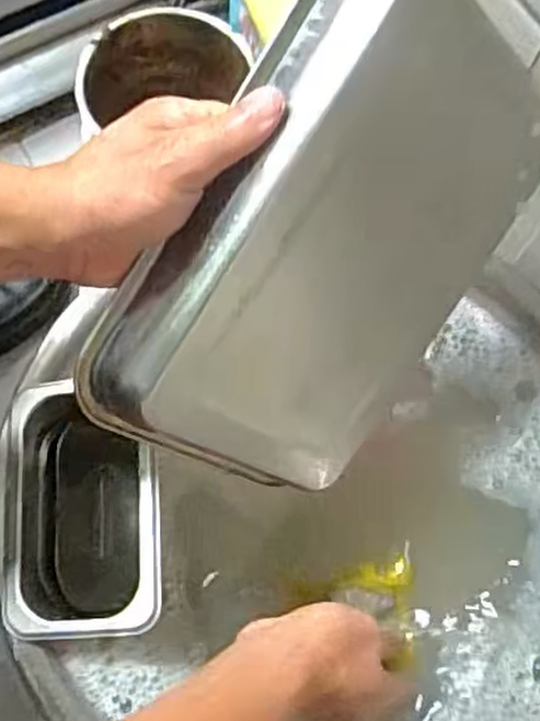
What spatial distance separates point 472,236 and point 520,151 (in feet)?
0.176

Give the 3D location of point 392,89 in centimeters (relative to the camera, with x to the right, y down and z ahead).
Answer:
(6.2, -13.7, 40.8)

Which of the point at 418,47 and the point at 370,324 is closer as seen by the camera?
the point at 418,47

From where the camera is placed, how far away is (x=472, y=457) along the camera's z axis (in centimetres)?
58.8

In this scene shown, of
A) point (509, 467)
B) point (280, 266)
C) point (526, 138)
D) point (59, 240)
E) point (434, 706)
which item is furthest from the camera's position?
point (509, 467)

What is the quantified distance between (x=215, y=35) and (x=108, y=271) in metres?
0.325

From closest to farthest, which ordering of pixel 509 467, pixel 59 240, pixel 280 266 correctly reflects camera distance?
pixel 59 240, pixel 280 266, pixel 509 467

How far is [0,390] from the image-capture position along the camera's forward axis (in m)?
0.678

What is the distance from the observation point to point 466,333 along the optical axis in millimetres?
628

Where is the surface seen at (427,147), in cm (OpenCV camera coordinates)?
(8.6, -11.6, 44.0)

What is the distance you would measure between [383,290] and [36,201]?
0.205 m

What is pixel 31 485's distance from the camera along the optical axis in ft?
1.829

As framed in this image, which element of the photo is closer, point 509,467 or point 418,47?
point 418,47

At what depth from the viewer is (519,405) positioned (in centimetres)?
60.6

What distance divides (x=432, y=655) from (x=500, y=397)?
19.7 centimetres

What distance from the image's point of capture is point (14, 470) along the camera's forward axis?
0.543m

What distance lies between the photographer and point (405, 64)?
15.81 inches

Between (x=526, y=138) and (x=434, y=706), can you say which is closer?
(x=526, y=138)

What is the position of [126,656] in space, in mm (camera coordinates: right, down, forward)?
(-96, 198, 514)

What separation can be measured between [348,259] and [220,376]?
99mm

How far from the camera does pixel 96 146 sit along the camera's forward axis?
382mm

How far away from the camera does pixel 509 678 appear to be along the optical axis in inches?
21.32

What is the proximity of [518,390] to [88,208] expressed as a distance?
1.241ft
